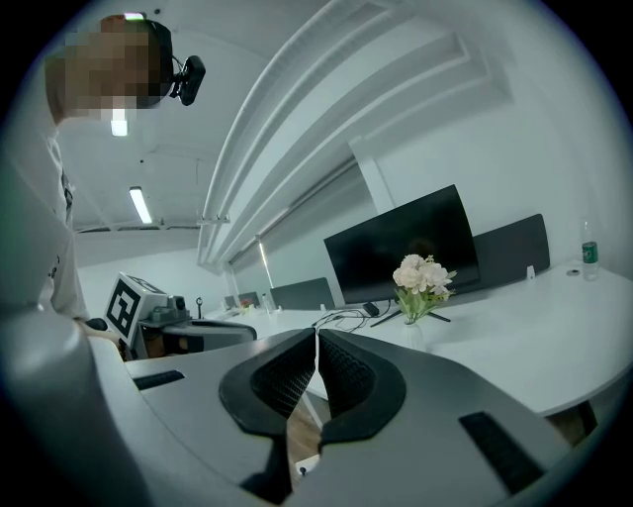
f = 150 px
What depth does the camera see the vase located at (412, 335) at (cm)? 31.3 cm.
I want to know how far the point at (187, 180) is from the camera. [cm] 189.1 cm.
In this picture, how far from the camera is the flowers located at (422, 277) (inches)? 11.1 in.
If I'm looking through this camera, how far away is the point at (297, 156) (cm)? 106.7 cm.
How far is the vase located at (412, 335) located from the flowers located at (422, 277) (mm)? 160 mm.
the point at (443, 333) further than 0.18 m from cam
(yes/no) Yes.
